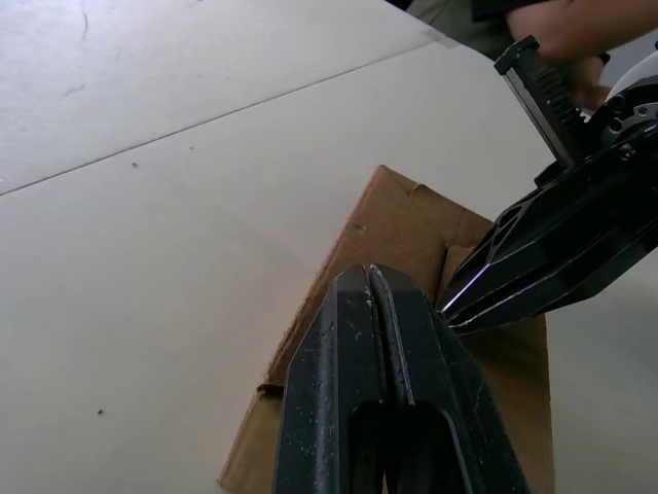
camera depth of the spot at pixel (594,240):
10.9 centimetres.
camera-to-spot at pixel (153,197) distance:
19.1 centimetres.
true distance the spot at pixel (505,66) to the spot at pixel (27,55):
25.6 centimetres.
